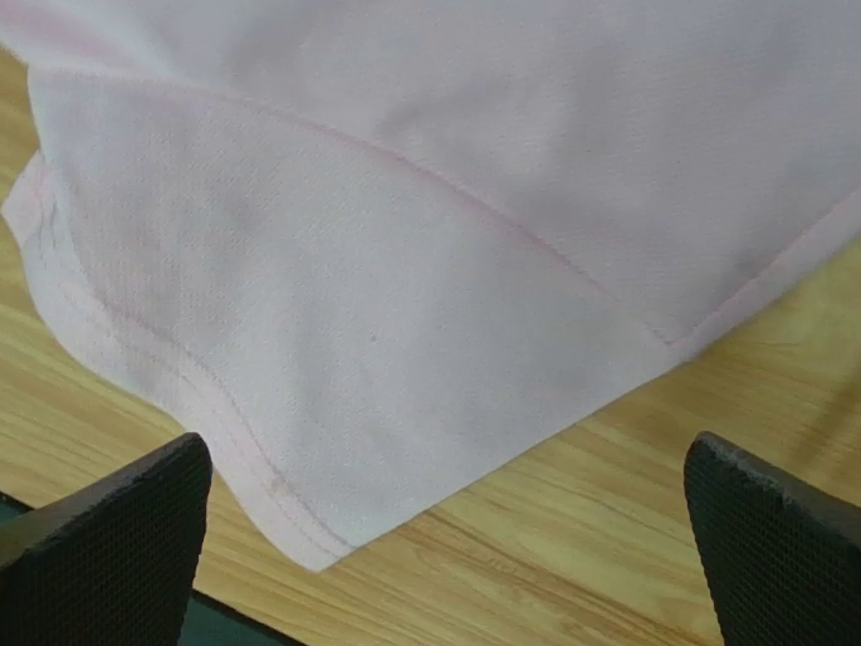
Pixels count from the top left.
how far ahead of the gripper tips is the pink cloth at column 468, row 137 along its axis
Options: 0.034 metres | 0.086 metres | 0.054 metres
0.086 metres
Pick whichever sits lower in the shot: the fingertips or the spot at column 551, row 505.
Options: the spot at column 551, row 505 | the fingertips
the spot at column 551, row 505
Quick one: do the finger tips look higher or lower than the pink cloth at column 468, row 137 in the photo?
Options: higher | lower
lower
